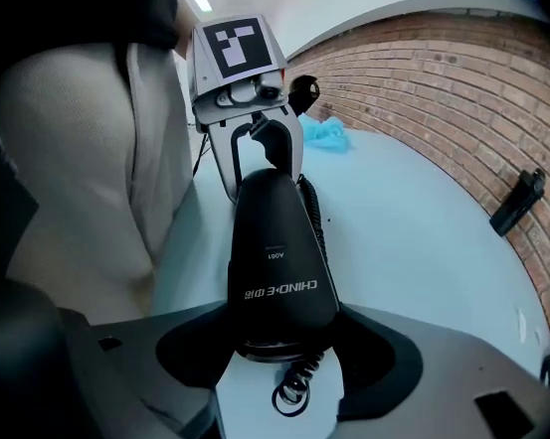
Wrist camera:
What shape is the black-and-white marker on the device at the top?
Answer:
The marker is square.
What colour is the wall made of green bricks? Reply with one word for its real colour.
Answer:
Brown
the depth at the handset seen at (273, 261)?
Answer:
~9.7 centimeters.
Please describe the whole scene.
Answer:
A gripper in the foreground holds a black object with white lettering above a pale table. Another device with a black-and-white marker is on the far side, next to a person in light trousers. A brick wall runs along the right, and something bright blue lies on the table near it.
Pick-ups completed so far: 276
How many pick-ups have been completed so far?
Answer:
276 pick-ups
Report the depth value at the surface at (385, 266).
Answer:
~13.1 centimeters.
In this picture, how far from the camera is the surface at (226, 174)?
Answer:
~15.4 centimeters.
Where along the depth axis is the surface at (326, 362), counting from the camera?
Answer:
~8.0 centimeters.
